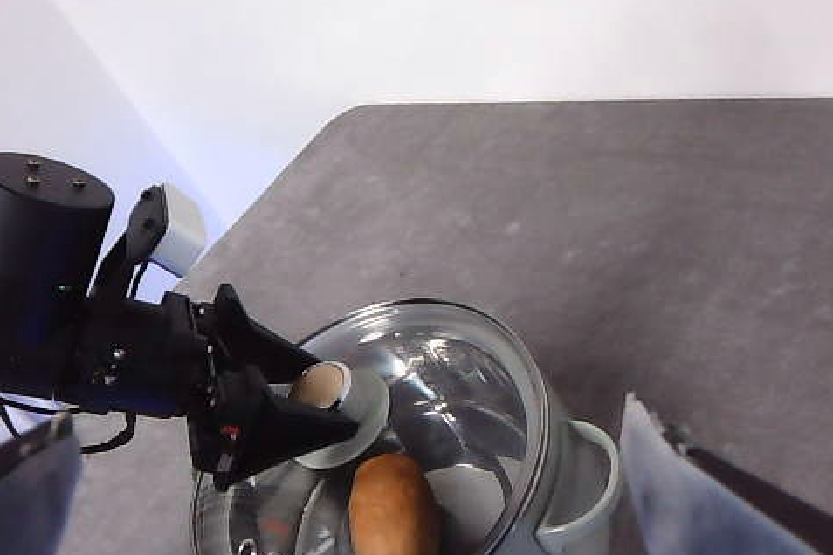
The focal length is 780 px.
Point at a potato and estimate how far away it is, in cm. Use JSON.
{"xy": [392, 508], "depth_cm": 47.9}
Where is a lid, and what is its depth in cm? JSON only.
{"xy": [271, 540], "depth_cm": 53.5}
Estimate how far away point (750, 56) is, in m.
0.73
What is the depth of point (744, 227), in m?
0.65
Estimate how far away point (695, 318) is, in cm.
60.6
